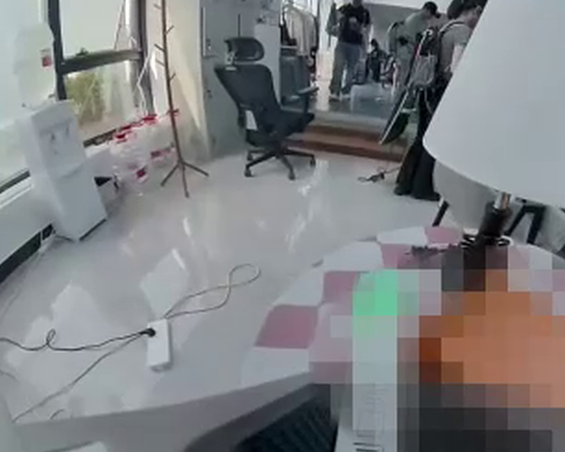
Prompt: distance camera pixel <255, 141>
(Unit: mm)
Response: Roughly 2374 mm

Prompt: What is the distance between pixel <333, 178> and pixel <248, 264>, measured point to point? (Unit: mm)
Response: Roughly 1206 mm

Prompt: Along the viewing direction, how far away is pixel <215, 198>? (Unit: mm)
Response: Roughly 2216 mm

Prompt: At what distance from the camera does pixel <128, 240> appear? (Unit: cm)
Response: Roughly 185.8 cm

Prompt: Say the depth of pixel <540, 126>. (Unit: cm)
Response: Roughly 15.3 cm

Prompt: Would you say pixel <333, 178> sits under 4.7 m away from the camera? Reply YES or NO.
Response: YES

